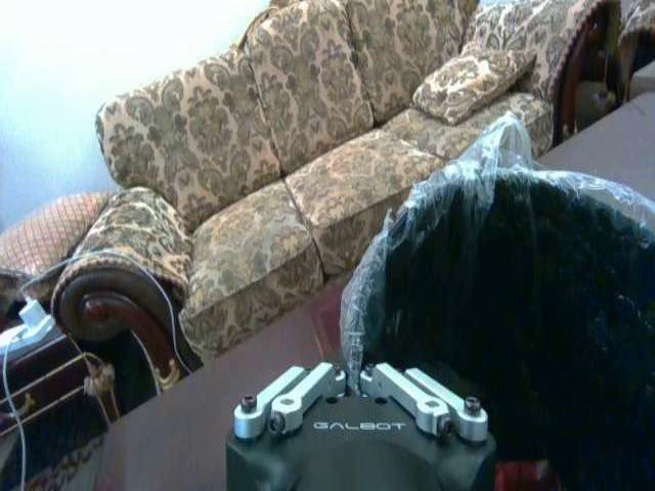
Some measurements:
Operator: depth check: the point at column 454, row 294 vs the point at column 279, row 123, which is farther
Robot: the point at column 279, row 123
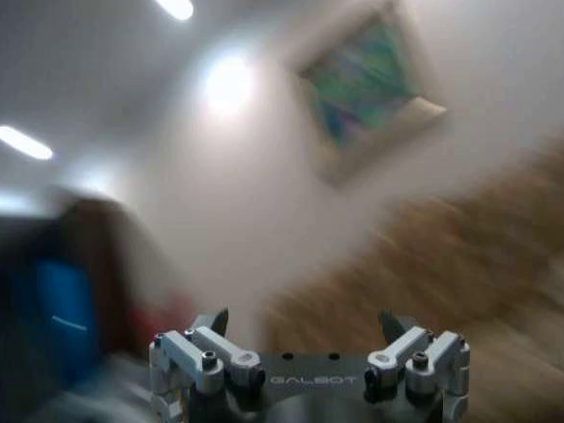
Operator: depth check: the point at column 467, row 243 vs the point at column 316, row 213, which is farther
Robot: the point at column 316, row 213
